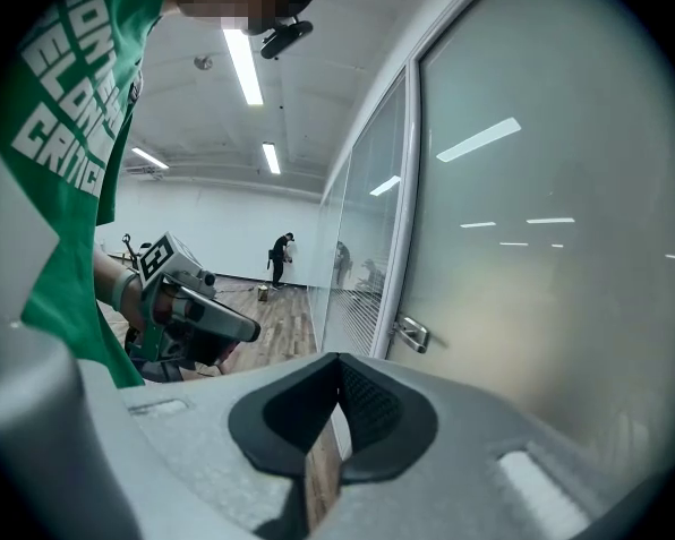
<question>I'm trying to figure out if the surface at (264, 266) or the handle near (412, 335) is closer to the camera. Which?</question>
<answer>the handle near (412, 335)</answer>
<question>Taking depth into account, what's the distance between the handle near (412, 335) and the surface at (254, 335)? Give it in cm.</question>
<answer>48.6cm</answer>
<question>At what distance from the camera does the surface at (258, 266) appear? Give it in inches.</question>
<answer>182.0in</answer>
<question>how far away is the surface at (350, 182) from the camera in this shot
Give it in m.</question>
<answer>1.557m</answer>
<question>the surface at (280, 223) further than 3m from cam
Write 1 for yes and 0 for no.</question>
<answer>1</answer>
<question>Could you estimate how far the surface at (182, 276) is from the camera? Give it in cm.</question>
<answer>18.7cm</answer>
